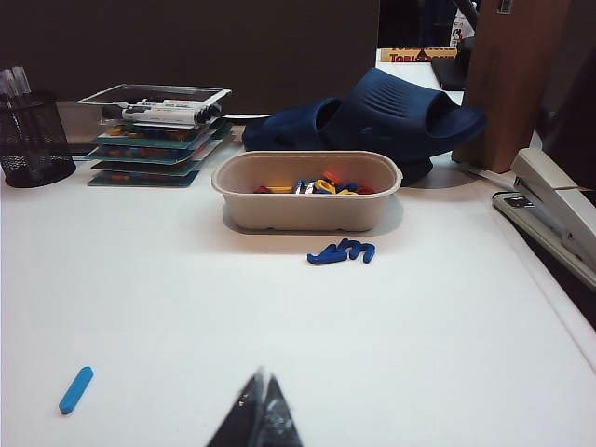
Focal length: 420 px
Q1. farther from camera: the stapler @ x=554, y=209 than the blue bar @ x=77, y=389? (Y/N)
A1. Y

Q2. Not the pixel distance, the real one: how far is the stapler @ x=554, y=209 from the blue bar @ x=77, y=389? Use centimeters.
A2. 40.3 cm

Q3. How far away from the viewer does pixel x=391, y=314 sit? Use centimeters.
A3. It's 32.4 cm away.

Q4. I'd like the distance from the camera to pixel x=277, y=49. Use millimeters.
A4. Approximately 648 mm.

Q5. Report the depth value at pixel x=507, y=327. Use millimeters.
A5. I'd say 311 mm.

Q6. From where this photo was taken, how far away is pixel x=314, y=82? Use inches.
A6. Depth: 26.5 in.

